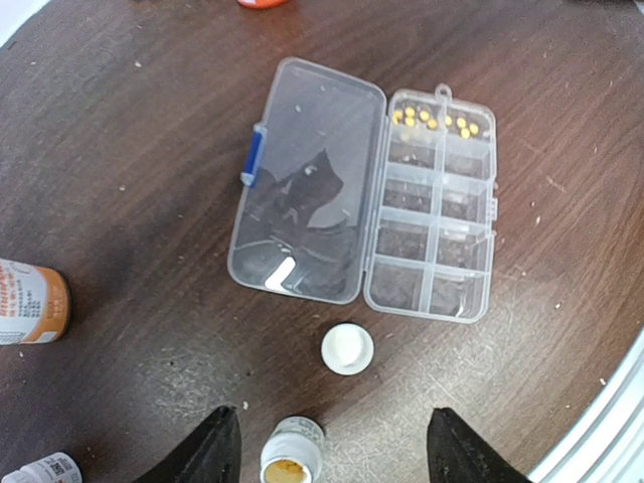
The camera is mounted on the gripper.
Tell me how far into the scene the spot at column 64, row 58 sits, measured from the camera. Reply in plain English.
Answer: Looks like 23.0 centimeters.
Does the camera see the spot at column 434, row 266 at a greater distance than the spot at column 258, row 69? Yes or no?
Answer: No
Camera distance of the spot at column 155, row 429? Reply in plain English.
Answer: 17.1 centimeters.
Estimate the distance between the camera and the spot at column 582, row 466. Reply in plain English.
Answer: It's about 15.4 centimeters away.
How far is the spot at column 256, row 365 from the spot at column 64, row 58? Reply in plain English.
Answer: That's roughly 34.7 centimeters.
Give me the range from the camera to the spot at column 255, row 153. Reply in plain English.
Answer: About 15.9 centimeters.
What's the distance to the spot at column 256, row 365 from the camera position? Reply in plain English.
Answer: Estimated at 17.7 centimeters.
